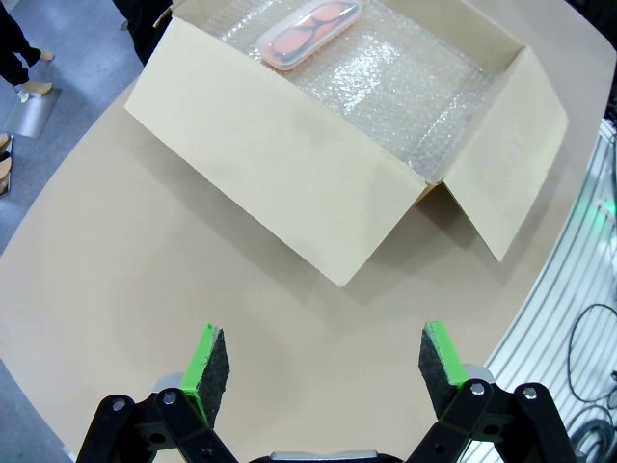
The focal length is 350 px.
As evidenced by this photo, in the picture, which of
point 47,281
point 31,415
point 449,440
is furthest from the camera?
point 31,415

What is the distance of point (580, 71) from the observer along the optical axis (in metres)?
0.445

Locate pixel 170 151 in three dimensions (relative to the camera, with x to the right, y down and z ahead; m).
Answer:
(-0.174, -0.107, 0.409)

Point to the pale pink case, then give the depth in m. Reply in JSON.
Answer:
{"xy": [308, 34], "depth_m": 0.400}

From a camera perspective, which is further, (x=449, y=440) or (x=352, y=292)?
(x=352, y=292)

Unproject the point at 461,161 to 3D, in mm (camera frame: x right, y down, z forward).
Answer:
(138, -68, 290)

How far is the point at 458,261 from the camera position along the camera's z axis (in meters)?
0.385

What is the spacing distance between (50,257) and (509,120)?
1.916 ft

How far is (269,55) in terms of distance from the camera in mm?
400

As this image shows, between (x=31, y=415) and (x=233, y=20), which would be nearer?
(x=233, y=20)

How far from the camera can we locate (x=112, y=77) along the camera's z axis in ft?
4.279

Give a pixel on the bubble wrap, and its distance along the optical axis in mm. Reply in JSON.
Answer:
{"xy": [405, 88], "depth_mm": 410}

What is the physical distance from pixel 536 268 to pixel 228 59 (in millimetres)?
442

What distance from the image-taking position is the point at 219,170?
34.6cm

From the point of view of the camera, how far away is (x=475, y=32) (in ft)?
1.205

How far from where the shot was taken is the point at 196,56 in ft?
1.095

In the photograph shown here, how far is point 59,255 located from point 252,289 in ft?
0.894

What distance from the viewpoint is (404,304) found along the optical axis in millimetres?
376

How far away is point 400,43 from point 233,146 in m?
0.283
